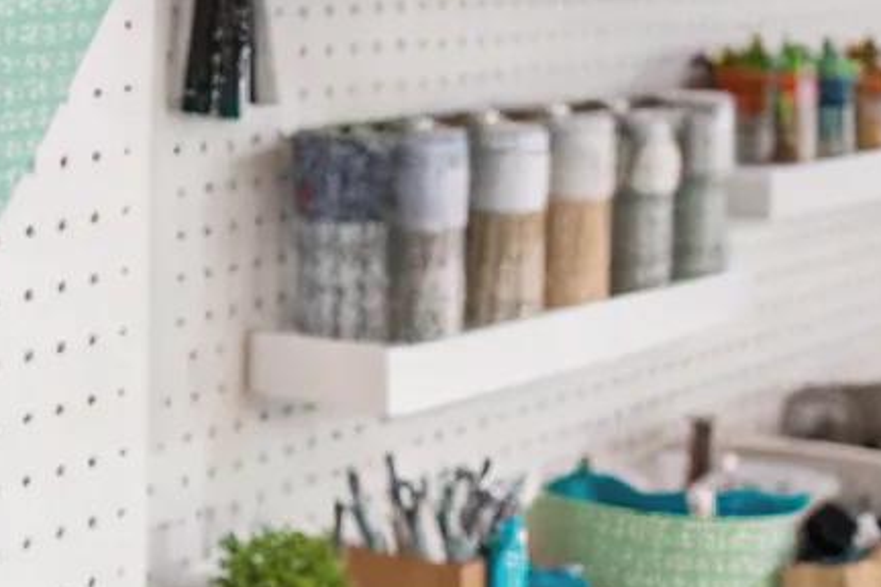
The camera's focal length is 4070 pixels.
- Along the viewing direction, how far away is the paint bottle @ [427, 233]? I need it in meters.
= 2.12
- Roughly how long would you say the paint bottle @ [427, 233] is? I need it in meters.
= 0.11
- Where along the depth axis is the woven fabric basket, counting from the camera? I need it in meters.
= 2.30
